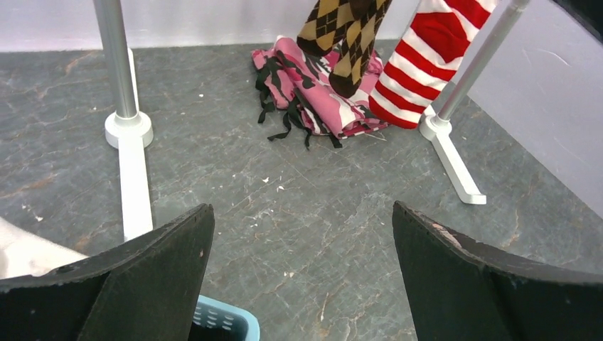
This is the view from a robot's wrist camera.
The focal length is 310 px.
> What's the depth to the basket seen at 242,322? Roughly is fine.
roughly 26 cm
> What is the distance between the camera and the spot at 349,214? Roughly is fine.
roughly 45 cm
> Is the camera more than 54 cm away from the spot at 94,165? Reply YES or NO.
NO
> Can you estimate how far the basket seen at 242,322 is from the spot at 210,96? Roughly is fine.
roughly 39 cm
